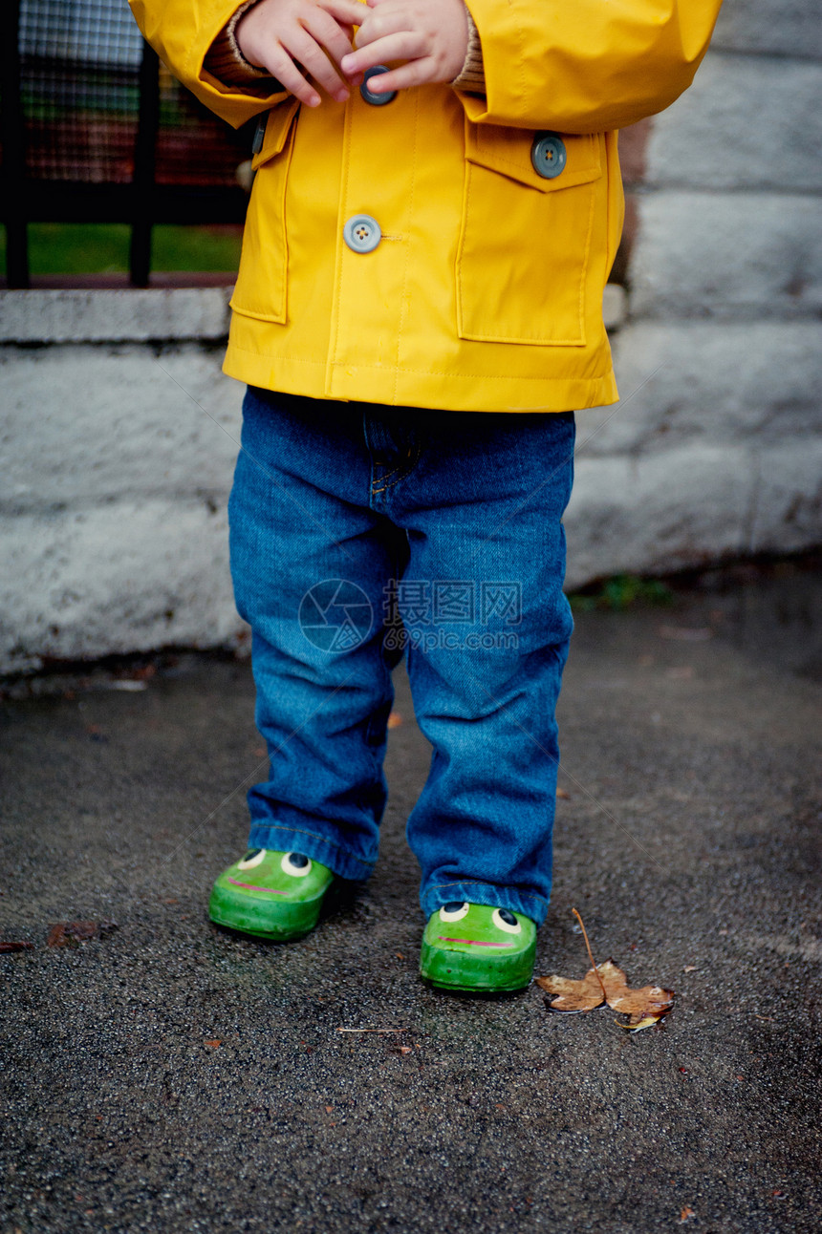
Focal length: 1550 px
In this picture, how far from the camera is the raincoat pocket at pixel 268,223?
86.4 centimetres.
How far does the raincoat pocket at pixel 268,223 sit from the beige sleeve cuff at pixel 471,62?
14.8 centimetres.
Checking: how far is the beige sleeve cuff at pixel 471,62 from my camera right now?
78.6 centimetres.
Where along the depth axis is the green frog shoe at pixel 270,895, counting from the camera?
93.9 centimetres.
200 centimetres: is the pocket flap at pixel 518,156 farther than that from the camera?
No.
